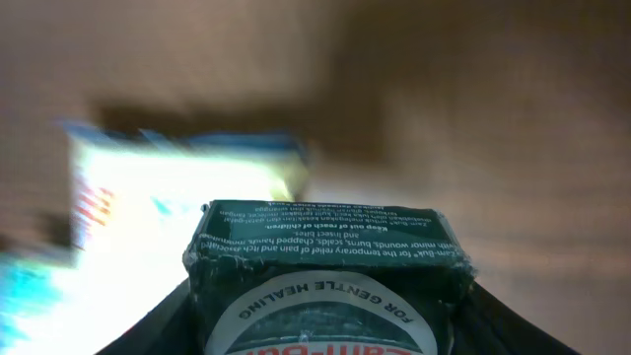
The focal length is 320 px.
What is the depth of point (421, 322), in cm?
7.0
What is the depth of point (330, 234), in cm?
7.3
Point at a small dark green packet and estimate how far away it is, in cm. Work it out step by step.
Location: (325, 279)
Edges: (189, 277), (472, 277)
Span in the image = 472 - 189 = 283 px
Real span ≈ 5.9 cm
Distance = focal length × real span / span in the image = 320 × 5.9 / 283 = 6.7 cm
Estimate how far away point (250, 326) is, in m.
0.069
